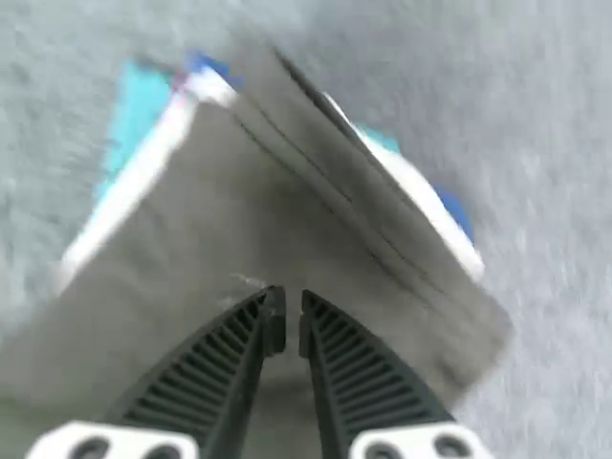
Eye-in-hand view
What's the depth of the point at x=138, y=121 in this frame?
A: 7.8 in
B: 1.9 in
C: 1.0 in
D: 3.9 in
A: 7.8 in

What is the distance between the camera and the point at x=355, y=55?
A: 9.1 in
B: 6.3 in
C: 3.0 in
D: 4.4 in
A: 9.1 in

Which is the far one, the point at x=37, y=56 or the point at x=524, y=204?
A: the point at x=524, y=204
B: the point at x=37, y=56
A: the point at x=524, y=204

